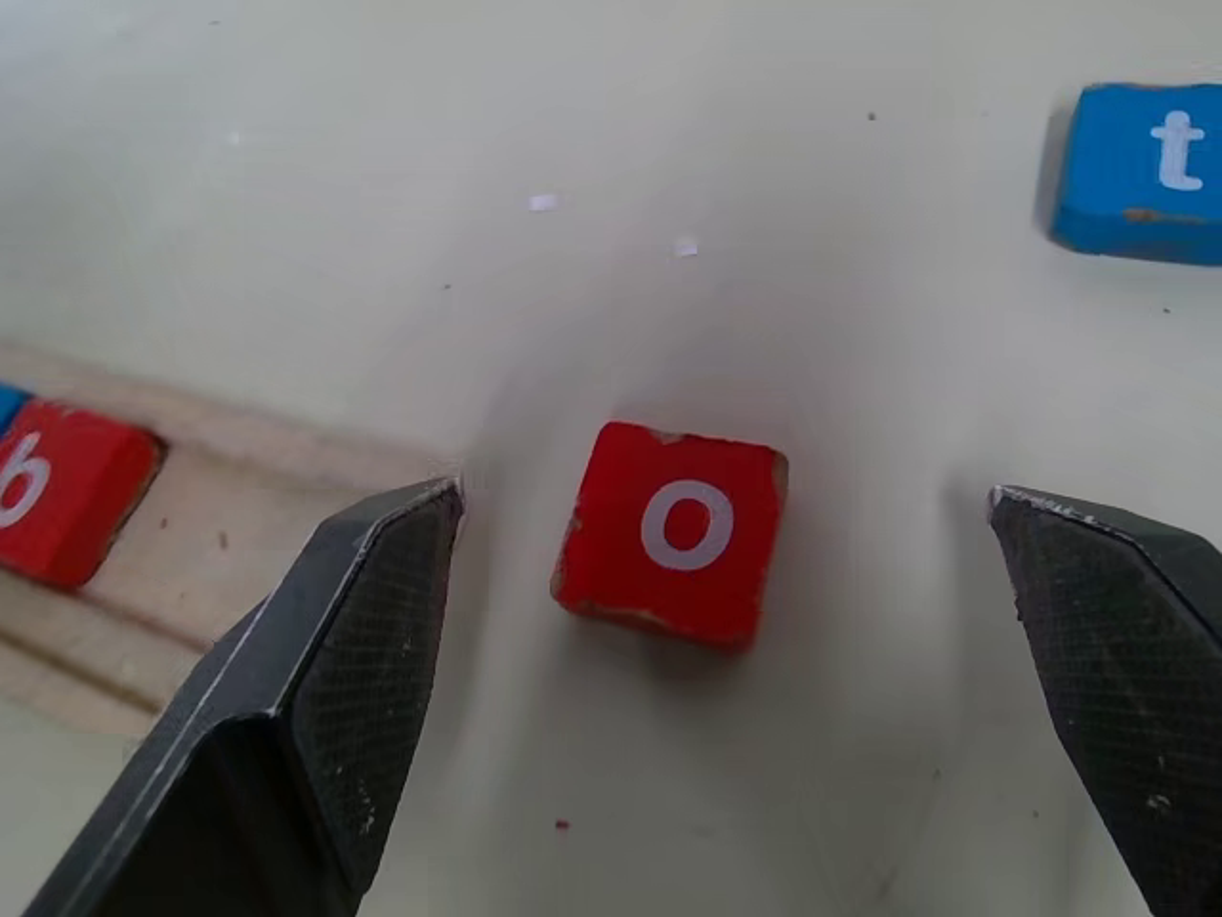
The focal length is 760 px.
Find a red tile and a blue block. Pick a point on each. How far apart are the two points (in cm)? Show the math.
Red tile: pixel (676, 516), depth ~ 10.3 cm
Blue block: pixel (1138, 195), depth ~ 11.6 cm
Difference in the image plane ~ 8.9 cm
Depth difference = 11.6 - 10.3 = 1.3 cm
Straight-line distance = sqrt(difference in the image plane**2 + depth difference**2) = sqrt(8.9**2 + 1.3**2) = 9.0 cm
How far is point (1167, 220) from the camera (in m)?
0.114
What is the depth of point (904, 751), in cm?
9.5
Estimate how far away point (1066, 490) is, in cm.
10.8
